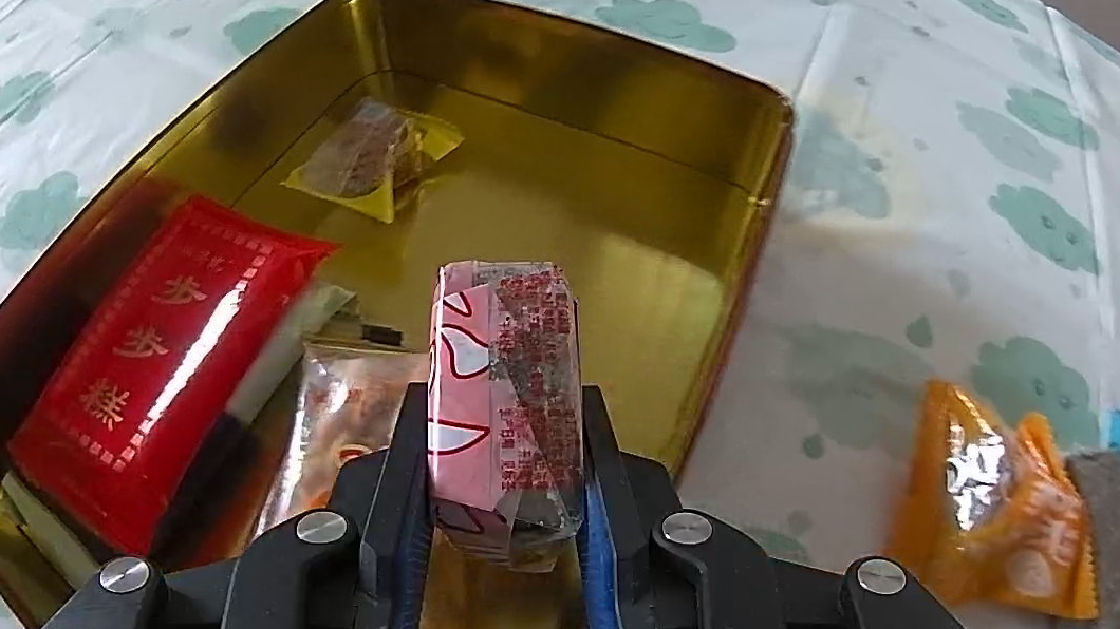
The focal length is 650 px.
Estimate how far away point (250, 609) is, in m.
0.060
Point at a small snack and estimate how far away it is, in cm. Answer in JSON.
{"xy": [992, 522], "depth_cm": 12.4}
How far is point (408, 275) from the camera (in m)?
0.212
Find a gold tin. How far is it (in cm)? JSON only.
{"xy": [622, 160], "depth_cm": 24.0}
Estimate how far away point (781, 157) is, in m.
0.173
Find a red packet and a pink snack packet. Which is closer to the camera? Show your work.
Red packet: pixel (112, 436), depth ≈ 14.3 cm
Pink snack packet: pixel (505, 413), depth ≈ 9.8 cm
Comparison: 9.8 < 14.3
Answer: pink snack packet
